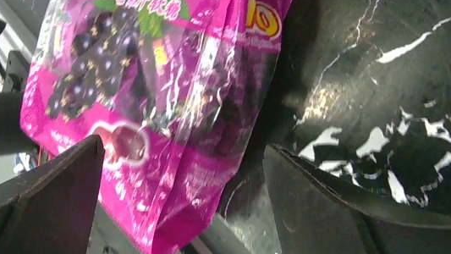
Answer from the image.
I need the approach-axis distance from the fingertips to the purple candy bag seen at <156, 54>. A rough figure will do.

About 0.04 metres, forward only.

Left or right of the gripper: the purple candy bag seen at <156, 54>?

My answer: left.

